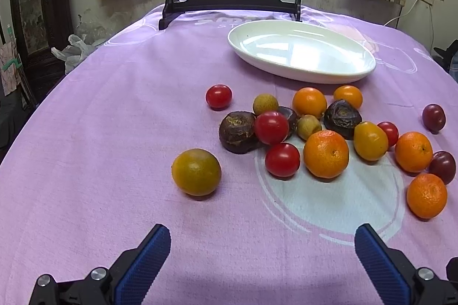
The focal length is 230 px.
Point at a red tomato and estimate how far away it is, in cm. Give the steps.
Pixel: (282, 158)
Endpoints: (265, 160), (300, 160)
Size in the image = 300 − 265 = 35 px
True size ≈ 3.0 cm
Depth = focal length × true size / size in the image = 230 × 3.0 / 35 = 19.7 cm
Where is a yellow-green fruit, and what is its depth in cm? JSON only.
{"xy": [266, 102], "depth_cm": 20.5}
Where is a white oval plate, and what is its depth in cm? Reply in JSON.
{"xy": [297, 50], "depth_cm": 37.0}
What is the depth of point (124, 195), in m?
0.177
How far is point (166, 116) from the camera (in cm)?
24.4
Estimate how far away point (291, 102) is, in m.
0.274
